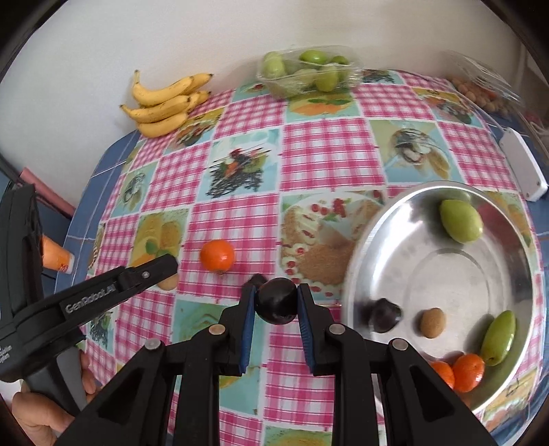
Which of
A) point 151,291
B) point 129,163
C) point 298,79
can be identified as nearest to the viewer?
point 151,291

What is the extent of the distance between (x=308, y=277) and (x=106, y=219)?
0.426 metres

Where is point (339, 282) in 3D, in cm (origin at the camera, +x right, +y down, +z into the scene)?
(6.0, 4.2, 18.3)

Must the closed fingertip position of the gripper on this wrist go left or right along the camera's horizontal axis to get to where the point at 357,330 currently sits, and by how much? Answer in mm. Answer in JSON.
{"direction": "right", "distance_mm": 64}

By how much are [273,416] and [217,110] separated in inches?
19.61

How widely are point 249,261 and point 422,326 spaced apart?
18.0cm

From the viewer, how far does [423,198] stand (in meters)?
0.161

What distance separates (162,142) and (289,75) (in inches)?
11.89

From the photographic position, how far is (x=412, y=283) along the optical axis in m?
0.160

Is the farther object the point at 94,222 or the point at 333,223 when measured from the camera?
the point at 94,222

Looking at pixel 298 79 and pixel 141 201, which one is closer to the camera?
pixel 298 79

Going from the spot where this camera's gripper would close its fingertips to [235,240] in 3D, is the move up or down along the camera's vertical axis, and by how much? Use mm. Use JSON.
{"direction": "up", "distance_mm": 32}

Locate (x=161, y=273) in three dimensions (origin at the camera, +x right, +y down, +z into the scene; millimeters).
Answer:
(-88, 30, 147)

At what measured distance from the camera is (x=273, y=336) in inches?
7.08

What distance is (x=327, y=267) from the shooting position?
0.630ft

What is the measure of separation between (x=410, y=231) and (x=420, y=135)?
15.4 centimetres

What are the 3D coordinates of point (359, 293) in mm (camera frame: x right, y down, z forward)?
(68, 46, 154)

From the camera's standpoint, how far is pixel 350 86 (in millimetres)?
271

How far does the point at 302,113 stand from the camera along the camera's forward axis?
0.283 meters

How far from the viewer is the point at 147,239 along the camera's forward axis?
0.277 m

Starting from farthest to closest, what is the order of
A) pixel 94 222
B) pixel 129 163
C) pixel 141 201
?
pixel 129 163 → pixel 94 222 → pixel 141 201

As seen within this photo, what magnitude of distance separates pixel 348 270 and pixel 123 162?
1.897ft

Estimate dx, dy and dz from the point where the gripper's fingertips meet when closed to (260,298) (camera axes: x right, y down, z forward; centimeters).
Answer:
(-0.8, -0.1, -1.5)

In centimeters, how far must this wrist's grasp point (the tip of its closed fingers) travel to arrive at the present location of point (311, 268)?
7.6

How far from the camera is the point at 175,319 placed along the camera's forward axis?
8.41 inches

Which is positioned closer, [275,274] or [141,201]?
[275,274]

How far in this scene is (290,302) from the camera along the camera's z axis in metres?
0.113
